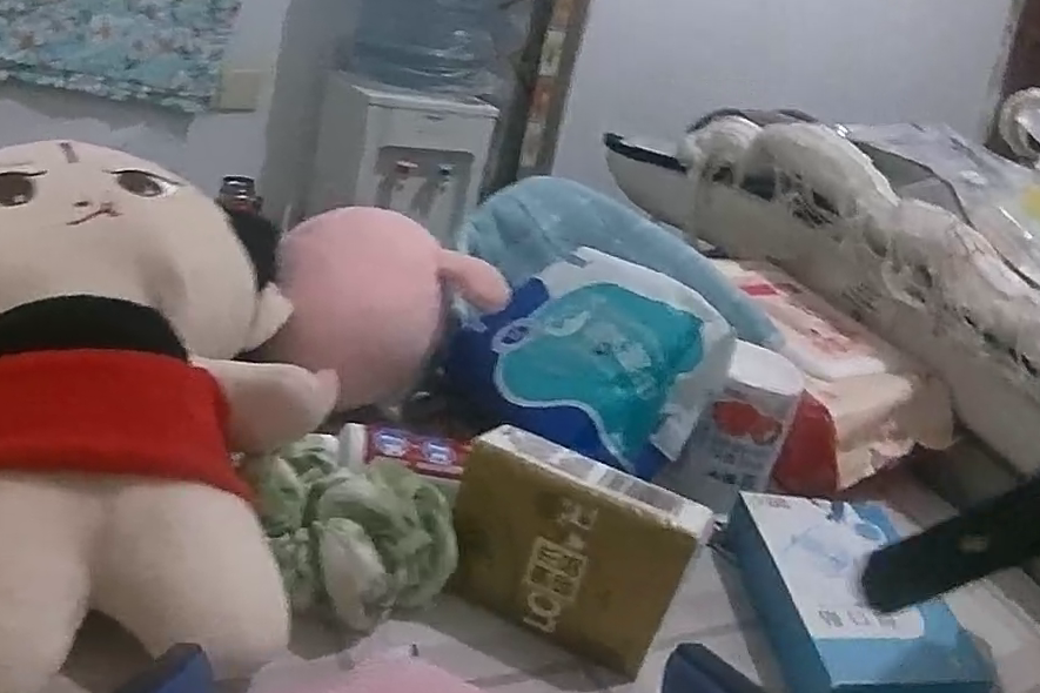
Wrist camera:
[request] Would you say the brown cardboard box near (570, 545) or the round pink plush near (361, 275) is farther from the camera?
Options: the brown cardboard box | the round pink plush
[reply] the round pink plush
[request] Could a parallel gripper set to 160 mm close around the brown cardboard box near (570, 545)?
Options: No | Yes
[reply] Yes
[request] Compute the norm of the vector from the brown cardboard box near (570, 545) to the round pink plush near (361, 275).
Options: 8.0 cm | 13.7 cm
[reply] 13.7 cm
